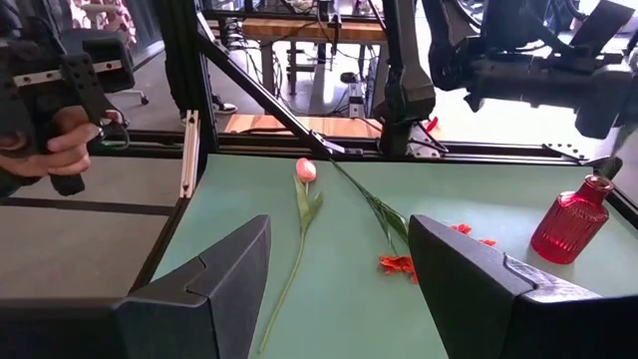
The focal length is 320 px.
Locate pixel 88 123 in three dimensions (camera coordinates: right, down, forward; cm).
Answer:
(-24.0, -5.5, 33.6)

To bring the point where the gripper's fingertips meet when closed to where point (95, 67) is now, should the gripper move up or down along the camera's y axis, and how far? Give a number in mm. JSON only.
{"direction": "up", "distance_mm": 128}

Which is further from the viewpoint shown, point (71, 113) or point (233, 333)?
point (71, 113)

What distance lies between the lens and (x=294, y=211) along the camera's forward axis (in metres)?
0.52

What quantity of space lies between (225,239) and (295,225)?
41.9cm

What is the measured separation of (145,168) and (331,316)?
0.46 metres

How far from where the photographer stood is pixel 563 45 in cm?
34.2

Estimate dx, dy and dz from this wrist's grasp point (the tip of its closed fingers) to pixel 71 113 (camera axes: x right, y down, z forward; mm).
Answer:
(-268, -84, 225)

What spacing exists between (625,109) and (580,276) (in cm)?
25.6

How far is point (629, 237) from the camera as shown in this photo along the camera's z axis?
498 mm

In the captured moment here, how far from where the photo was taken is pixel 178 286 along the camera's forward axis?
2.42 inches

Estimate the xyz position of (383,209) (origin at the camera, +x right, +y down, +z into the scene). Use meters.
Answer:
(0.104, 0.053, 0.514)

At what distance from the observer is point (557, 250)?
0.45 metres

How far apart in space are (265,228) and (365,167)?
1.742 feet

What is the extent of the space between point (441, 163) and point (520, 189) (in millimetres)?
144

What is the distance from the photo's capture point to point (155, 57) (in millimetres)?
3671

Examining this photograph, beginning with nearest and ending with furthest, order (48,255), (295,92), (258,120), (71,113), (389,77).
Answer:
(71,113), (389,77), (258,120), (48,255), (295,92)

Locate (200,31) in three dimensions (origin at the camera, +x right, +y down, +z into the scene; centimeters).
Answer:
(-18.1, -22.4, 50.0)

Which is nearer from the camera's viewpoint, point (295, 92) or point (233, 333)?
point (233, 333)

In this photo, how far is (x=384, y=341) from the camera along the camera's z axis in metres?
0.36

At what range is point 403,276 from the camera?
43.2 centimetres

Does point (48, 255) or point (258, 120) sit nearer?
point (258, 120)

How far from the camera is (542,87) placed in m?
0.35

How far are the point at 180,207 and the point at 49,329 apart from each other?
0.53m

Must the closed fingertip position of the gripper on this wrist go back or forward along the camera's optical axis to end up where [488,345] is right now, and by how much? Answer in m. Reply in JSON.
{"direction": "back", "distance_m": 0.043}

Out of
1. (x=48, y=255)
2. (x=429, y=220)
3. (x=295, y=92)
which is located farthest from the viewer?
(x=295, y=92)

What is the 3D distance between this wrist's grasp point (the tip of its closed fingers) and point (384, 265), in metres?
0.35
